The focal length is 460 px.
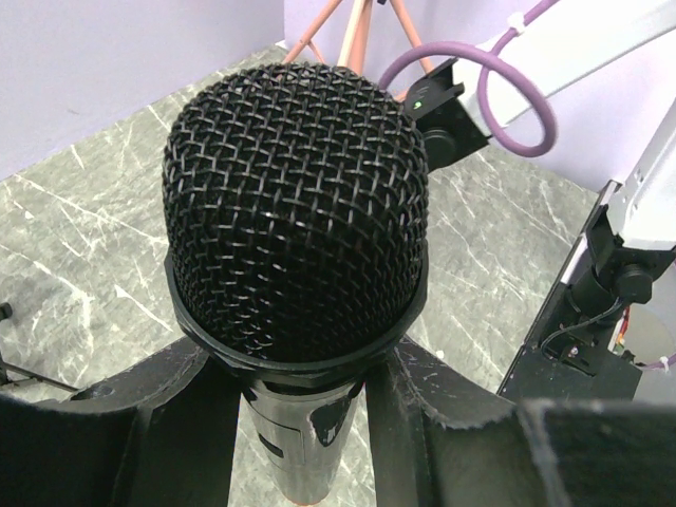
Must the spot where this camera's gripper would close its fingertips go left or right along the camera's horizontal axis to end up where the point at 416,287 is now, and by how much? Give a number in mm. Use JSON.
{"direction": "right", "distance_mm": 24}

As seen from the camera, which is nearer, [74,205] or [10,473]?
[10,473]

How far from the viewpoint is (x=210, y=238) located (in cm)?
6.4

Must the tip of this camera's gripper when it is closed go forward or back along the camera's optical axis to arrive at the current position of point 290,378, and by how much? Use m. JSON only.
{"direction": "back", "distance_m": 0.069}

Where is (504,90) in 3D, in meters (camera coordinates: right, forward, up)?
(0.129, 0.356, 0.127)

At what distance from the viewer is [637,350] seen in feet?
1.841

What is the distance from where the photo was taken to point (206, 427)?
3.52 inches

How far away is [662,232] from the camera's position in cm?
44.6

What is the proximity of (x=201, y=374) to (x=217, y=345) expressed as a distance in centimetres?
1.3

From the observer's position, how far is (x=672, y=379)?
53.5 centimetres

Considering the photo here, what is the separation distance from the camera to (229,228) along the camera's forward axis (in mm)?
62

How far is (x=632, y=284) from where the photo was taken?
0.479 metres

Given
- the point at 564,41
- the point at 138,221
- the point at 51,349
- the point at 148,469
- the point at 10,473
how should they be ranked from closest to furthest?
1. the point at 10,473
2. the point at 148,469
3. the point at 564,41
4. the point at 51,349
5. the point at 138,221

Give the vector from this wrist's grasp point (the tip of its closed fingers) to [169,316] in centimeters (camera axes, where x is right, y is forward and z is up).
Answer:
(-18.7, 37.8, -5.5)

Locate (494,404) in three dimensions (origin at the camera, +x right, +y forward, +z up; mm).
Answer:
(24, 71, -24)

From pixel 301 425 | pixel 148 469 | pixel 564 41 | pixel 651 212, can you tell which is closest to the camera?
pixel 148 469

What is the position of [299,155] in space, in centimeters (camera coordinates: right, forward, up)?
(-0.6, 6.5, 1.4)

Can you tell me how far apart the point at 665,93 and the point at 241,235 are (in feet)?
2.598

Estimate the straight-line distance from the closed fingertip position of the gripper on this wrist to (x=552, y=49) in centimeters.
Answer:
29.9

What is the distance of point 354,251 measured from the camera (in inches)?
2.65

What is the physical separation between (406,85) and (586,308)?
1.767ft

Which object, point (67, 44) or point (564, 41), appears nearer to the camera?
point (564, 41)

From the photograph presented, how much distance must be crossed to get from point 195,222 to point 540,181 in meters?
0.784

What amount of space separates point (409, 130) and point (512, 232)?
2.111 feet

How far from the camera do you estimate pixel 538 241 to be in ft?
2.185

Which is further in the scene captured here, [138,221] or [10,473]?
[138,221]
